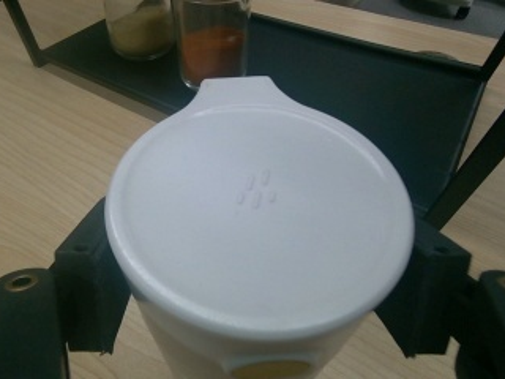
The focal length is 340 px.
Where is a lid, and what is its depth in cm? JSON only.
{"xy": [261, 213], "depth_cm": 7.4}
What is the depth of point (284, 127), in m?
0.090
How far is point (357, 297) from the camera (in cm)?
6.1
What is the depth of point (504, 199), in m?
0.287
